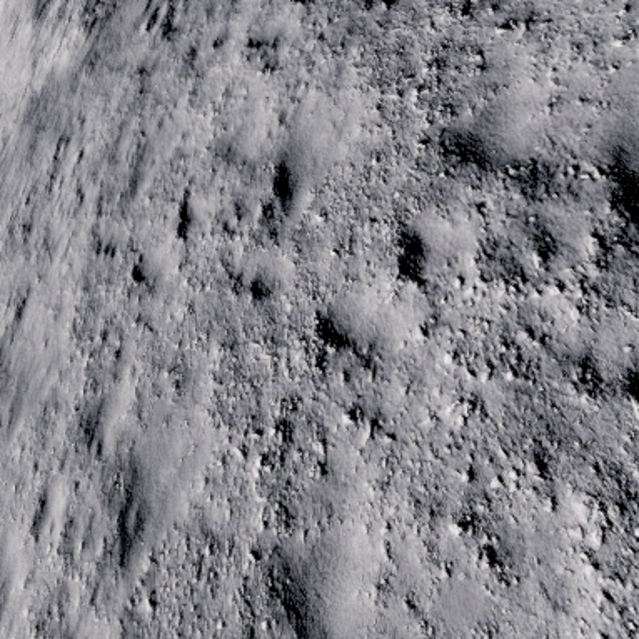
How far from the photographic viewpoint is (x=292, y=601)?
14.3 ft

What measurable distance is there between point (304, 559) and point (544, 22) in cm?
527

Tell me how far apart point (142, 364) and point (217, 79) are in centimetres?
494

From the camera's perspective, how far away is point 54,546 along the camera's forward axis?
271 inches

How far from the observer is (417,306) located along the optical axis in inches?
179

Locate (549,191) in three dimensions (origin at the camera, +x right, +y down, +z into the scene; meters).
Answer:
(1.88, -1.05, 4.08)

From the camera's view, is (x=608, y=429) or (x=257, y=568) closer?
(x=608, y=429)

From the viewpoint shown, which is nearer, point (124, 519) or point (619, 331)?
point (619, 331)

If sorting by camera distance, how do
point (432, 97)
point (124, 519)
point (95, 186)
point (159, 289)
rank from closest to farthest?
point (432, 97) < point (124, 519) < point (159, 289) < point (95, 186)

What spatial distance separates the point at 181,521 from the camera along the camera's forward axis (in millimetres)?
5570

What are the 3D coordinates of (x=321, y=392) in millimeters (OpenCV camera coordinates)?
(46, 652, 4942)

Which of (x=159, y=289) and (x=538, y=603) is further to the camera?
(x=159, y=289)

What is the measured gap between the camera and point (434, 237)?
470cm

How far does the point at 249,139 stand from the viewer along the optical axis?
7.50 meters

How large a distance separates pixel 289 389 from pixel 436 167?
256 centimetres

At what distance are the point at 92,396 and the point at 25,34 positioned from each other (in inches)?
850

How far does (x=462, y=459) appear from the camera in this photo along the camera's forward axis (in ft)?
12.5

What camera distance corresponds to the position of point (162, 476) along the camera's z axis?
6.02m

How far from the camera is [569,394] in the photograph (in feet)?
11.4

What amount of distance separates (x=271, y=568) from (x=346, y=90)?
5.23 metres

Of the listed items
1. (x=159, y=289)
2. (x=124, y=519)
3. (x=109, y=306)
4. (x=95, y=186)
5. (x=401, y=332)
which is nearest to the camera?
(x=401, y=332)

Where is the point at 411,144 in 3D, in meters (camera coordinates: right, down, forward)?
(0.97, -1.82, 5.33)

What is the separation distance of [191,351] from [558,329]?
4.28m
